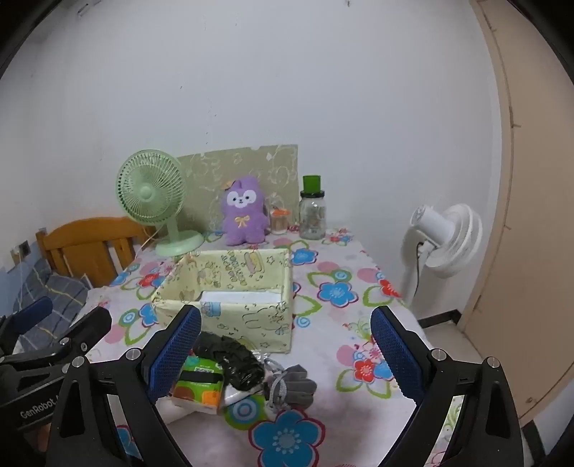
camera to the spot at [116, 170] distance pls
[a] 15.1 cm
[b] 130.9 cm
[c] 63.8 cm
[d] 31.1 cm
c
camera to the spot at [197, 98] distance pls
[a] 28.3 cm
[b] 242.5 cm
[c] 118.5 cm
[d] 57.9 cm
d
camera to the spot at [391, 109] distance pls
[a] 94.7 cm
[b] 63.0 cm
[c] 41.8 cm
b
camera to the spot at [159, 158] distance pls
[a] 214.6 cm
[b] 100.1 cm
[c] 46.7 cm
c
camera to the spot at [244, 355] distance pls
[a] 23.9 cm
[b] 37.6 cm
a
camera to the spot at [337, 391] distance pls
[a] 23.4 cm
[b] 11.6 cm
a
